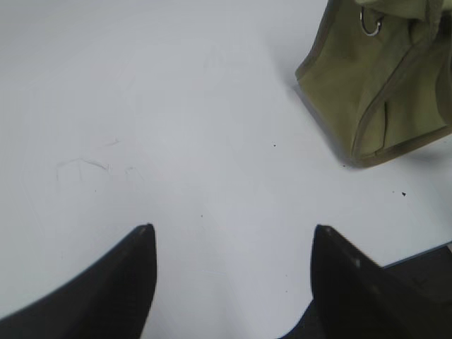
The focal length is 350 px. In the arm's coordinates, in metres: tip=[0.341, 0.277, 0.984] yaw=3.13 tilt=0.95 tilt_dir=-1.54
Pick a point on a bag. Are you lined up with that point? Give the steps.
Bag: at (381, 92)
Going straight down, the gripper lands at: (243, 334)
Error right in the image ~ 0.134 m
Error up in the image ~ 0.192 m
Image right, in the arm's axes = (cos(yaw), sin(yaw)) = (cos(3.13), sin(3.13)) = (-1.000, 0.012)
Image up, in the arm's axes = (-sin(yaw), cos(yaw)) = (-0.012, -1.000)
Move = error right * image right + error up * image up = 0.134 * (-1.000, 0.012) + 0.192 * (-0.012, -1.000) = (-0.136, -0.190) m
New position = tip + move = (0.341, 0.277) + (-0.136, -0.190) = (0.205, 0.087) m
Length of the move = sqrt((-0.136)**2 + (-0.190)**2) = 0.234 m
Lined up (within 0.02 m)? 0.234 >= 0.02, so no
